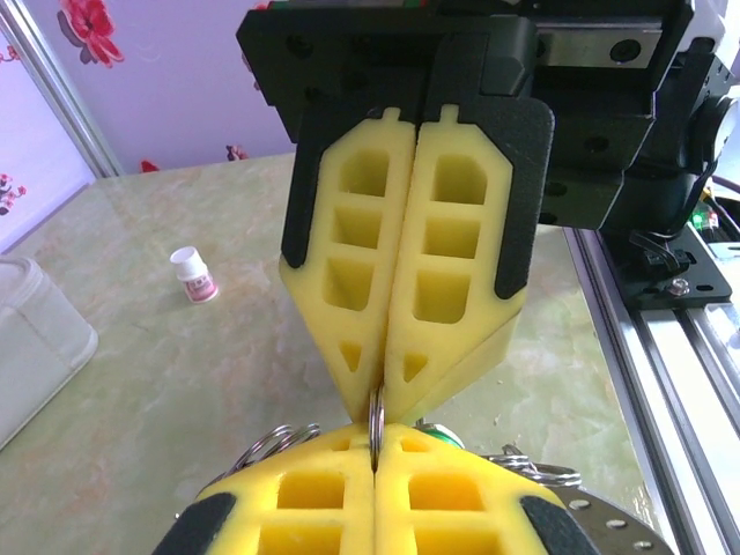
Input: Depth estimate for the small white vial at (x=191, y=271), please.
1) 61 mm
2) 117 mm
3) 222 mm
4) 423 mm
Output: 4)
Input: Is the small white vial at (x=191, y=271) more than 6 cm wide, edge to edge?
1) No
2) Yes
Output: 1)
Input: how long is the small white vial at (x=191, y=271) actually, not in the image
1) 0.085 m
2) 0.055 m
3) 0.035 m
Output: 2)
